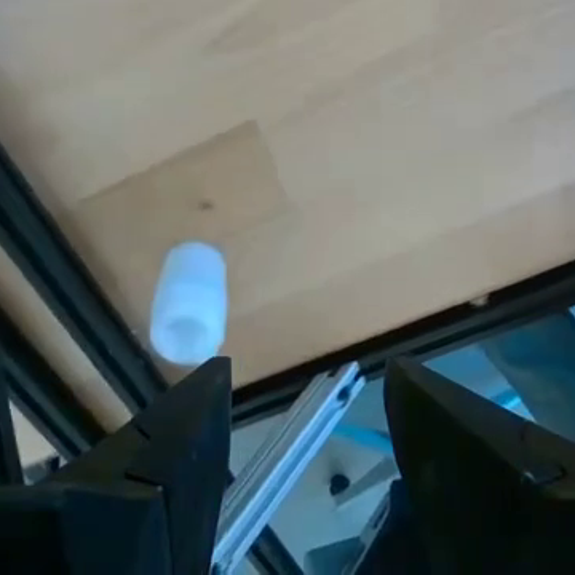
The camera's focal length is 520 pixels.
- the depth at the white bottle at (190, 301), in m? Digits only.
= 0.222
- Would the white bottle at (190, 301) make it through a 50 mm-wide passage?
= yes
